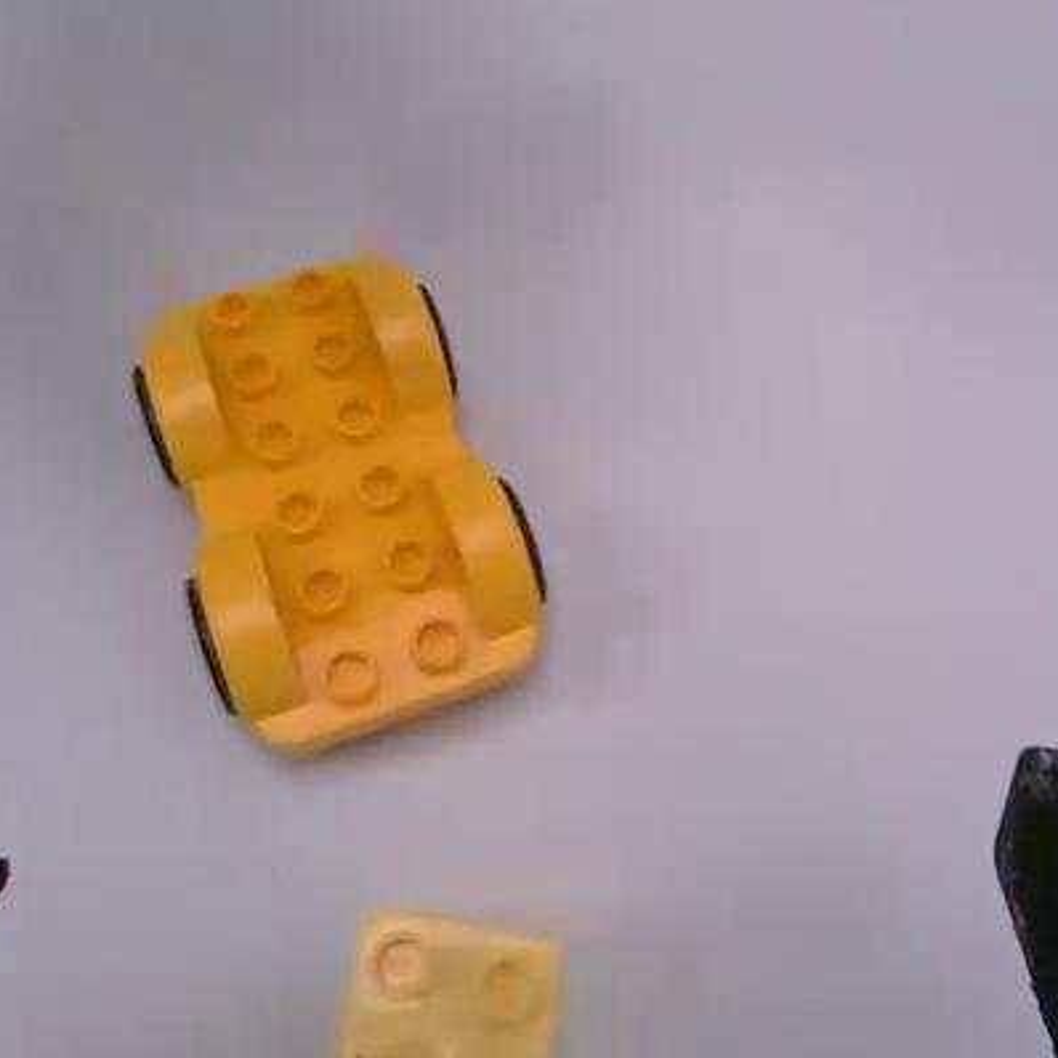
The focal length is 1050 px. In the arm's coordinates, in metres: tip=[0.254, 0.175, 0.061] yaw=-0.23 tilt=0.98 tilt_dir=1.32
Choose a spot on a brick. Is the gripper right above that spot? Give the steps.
Brick: pixel (453, 992)
Going straight down, the gripper lands at: (480, 920)
Error right in the picture: about -0.005 m
Error up in the picture: about -0.011 m
Picture right, in the arm's axes = (cos(yaw), sin(yaw)) = (cos(-0.23), sin(-0.23)) = (0.974, -0.228)
Picture up, in the arm's axes = (-sin(yaw), cos(yaw)) = (0.228, 0.974)
Move = error right * picture right + error up * picture up = -0.005 * (0.974, -0.228) + (-0.011) * (0.228, 0.974) = (-0.007, -0.010) m
Target = tip + move = (0.254, 0.175) + (-0.007, -0.010) = (0.247, 0.165) m
Distance to move = sqrt((-0.007)^2 + (-0.010)^2) = 0.012 m
Lined up (within 0.02 m)? 0.012 < 0.02, so yes
